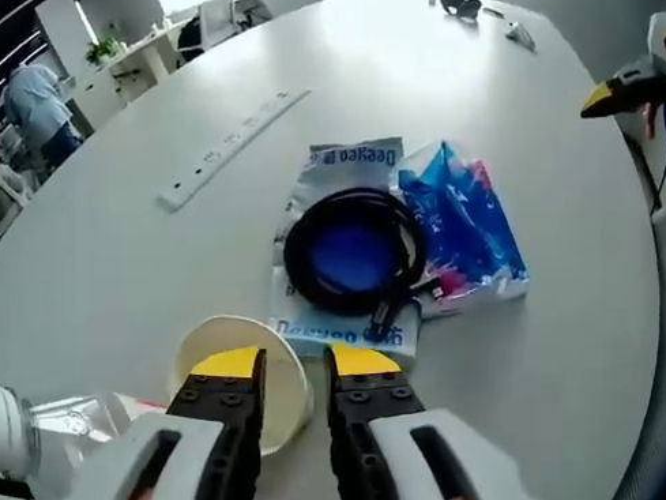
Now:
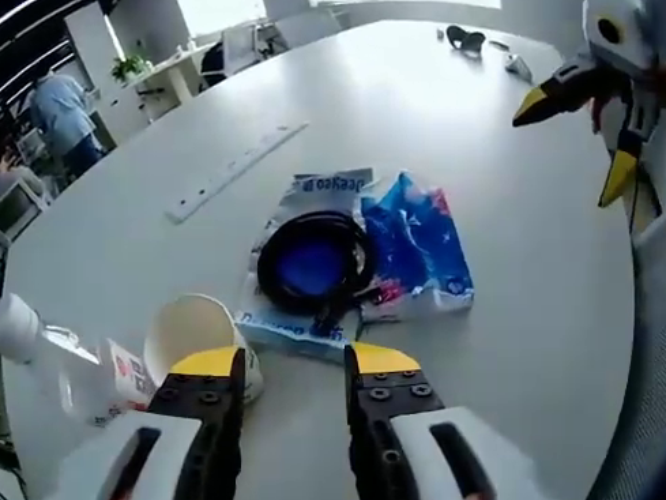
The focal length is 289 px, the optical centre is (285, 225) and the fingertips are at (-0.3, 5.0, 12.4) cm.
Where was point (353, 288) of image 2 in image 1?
[409, 280]
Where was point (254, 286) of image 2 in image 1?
[284, 285]
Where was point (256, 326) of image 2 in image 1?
[299, 337]
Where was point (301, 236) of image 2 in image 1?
[330, 218]
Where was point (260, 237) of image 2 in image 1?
[283, 223]
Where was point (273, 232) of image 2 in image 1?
[298, 216]
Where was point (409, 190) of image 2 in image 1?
[451, 161]
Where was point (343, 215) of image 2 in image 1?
[381, 192]
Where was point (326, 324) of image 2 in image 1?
[384, 327]
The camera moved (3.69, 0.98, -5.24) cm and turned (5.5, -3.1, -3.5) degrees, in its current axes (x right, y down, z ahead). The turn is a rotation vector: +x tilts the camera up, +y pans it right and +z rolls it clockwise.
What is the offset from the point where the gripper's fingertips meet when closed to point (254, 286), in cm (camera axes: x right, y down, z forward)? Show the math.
Match in image 1: (284, 285)
Lens distortion: small
Corrected for the turn = (284, 285) rotated by (-5.5, 3.1, 3.5) degrees = (295, 315)
Disparity in x = 295 - 254 = 41 px
Pixels from centre = 295 - 285 = 10 px
Depth = (focal length · move right - pixels from centre · move ahead) / disparity = (289 · 3.69 - 10 · (-5.24)) / 41 = (1066.41 - (-52.4)) / 41 = 1118.81 / 41 = 27.3 cm
Right of the camera ≈ -3.0 cm
Down from the camera ≈ 5.9 cm
From the fingertips = (right, down, depth) - fingertips = (-3.0, 5.9, 27.3) - (-0.3, 5.0, 12.4) = (-2.7, 0.9, 14.9) cm
Between the fingers? no
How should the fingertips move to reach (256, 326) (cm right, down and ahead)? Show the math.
Match in image 1: (299, 337)
Lens distortion: small
Corrected for the turn = (299, 337) rotated by (-5.5, 3.1, 3.5) degrees = (308, 372)
Disparity in x = 308 - 256 = 52 px
Pixels from centre = 308 - 285 = 23 px
Depth = (focal length · move right - pixels from centre · move ahead) / disparity = (289 · 3.69 - 23 · (-5.24)) / 52 = (1066.41 - (-120.52)) / 52 = 1186.93 / 52 = 22.8 cm
Right of the camera ≈ -2.4 cm
Down from the camera ≈ 8.4 cm
From the fingertips = (right, down, depth) - fingertips = (-2.4, 8.4, 22.8) - (-0.3, 5.0, 12.4) = (-2.1, 3.4, 10.4) cm
Between the fingers? no
